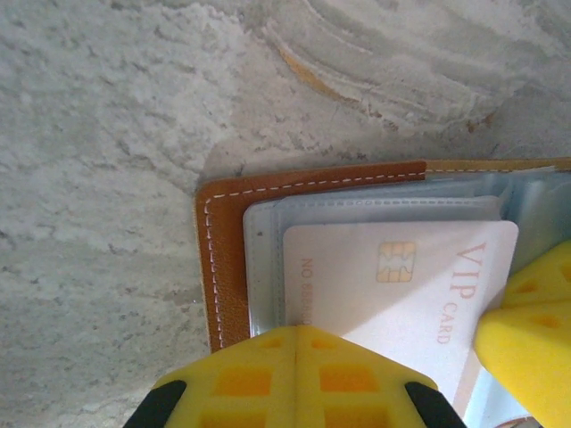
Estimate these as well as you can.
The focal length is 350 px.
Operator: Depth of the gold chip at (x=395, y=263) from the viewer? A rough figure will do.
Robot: approx. 8 cm
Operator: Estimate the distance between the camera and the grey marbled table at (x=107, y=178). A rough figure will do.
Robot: approx. 7 cm
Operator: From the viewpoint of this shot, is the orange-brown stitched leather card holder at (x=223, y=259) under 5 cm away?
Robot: no
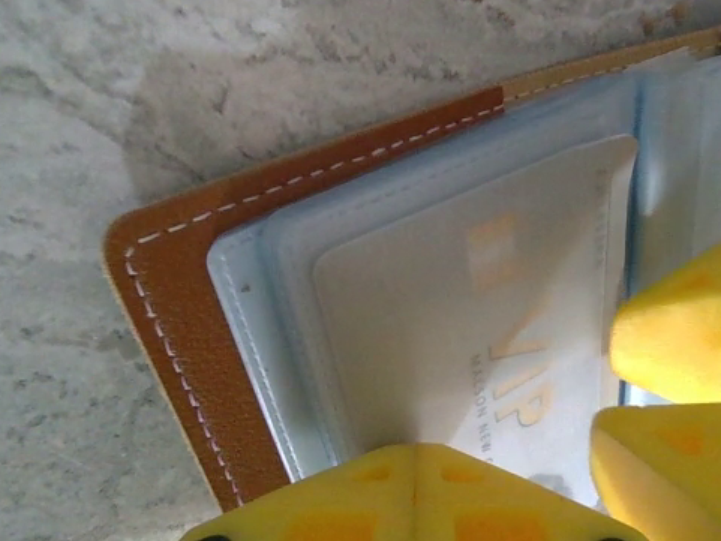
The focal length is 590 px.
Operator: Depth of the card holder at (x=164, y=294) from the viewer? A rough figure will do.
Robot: approx. 7 cm
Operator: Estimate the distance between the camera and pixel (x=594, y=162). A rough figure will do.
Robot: approx. 9 cm
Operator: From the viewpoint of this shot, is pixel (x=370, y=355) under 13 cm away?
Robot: yes
